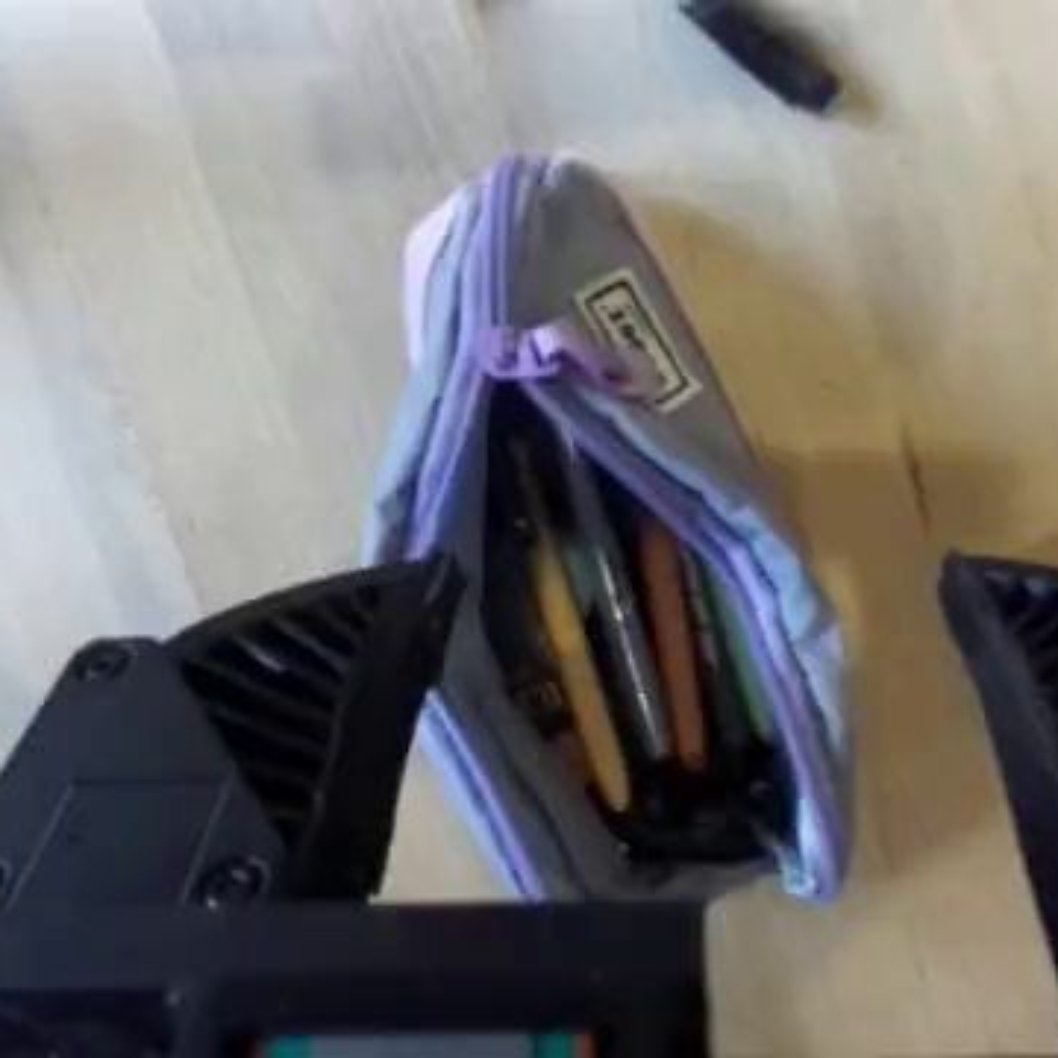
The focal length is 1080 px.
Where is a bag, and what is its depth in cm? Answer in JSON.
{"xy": [674, 821], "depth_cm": 31.9}
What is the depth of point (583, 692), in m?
0.317
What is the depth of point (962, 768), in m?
0.361
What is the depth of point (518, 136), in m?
0.335
